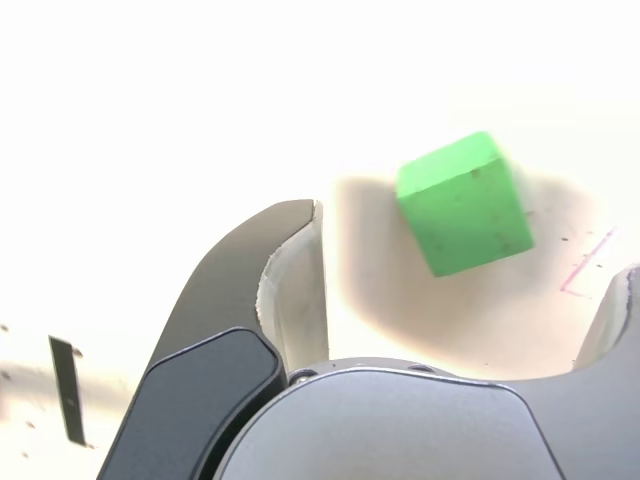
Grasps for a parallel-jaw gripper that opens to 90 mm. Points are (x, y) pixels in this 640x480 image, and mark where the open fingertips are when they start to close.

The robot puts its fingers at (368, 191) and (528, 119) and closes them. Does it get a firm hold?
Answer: Yes

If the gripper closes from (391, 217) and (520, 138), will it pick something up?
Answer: Yes

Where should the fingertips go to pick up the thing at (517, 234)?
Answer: [[392, 220], [533, 164]]

